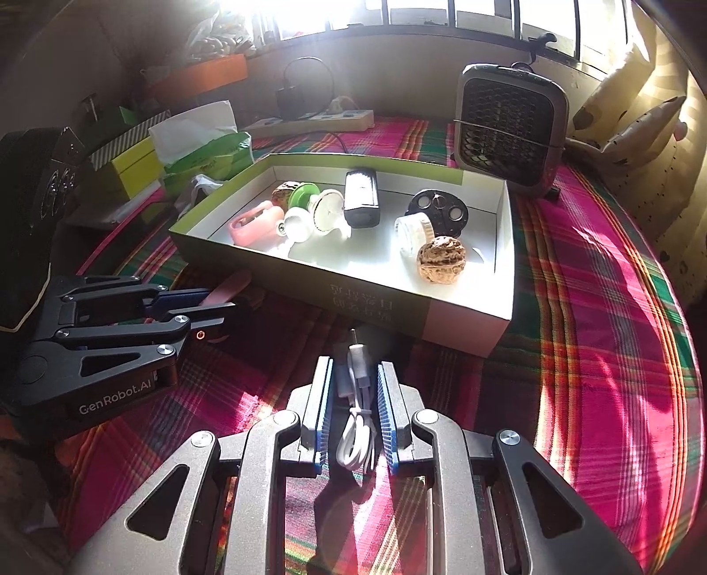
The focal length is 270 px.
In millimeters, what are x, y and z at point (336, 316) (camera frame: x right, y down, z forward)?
(-8, 11, 157)

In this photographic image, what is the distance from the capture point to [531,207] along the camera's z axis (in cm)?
21.7

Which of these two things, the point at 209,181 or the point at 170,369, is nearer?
the point at 170,369

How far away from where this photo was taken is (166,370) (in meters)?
0.09

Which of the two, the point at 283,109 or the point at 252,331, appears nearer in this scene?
the point at 252,331

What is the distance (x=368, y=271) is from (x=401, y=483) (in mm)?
127

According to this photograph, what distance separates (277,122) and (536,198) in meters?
0.46

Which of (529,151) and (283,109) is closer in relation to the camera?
(529,151)

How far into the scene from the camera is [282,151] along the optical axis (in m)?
0.37

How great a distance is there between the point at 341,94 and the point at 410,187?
45.7 centimetres

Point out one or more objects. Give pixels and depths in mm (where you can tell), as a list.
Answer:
- coiled white USB cable (358, 398)
- open green-rimmed box (442, 309): 118 mm

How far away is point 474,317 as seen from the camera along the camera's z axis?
11.3 cm

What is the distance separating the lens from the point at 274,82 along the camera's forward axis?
500 mm

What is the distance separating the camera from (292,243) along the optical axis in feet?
0.67

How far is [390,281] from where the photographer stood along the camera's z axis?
0.17m

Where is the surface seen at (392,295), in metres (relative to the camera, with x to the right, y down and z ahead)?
(0.019, -0.001, 0.124)

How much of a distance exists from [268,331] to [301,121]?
421 mm

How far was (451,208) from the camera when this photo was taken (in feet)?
0.60
